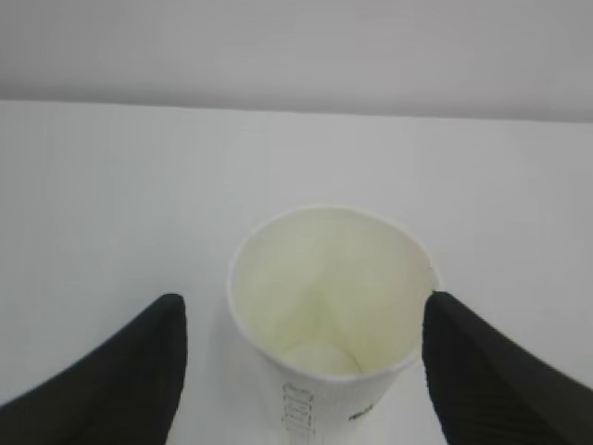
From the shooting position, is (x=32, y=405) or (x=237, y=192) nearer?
(x=32, y=405)

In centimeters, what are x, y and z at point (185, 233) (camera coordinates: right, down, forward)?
(-9.0, 2.1, 37.1)

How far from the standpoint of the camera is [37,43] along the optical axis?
1.498 feet

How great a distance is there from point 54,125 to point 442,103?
16.22 inches

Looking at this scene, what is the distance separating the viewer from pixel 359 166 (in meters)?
0.439

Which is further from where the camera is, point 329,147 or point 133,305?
point 329,147

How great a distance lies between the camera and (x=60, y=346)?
0.956 ft

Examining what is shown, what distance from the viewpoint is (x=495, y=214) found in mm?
397

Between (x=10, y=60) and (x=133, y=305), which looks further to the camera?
(x=10, y=60)

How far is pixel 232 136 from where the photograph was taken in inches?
18.52

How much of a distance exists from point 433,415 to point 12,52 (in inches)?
19.68

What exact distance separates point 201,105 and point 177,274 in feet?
0.758

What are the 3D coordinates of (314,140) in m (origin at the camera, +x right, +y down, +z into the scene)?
(0.019, -0.070, 0.470)

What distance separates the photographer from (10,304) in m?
0.313

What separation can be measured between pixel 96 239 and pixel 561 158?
0.438 m

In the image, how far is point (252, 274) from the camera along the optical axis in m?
0.205

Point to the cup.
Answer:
[331,311]

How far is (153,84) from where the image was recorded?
0.488 metres
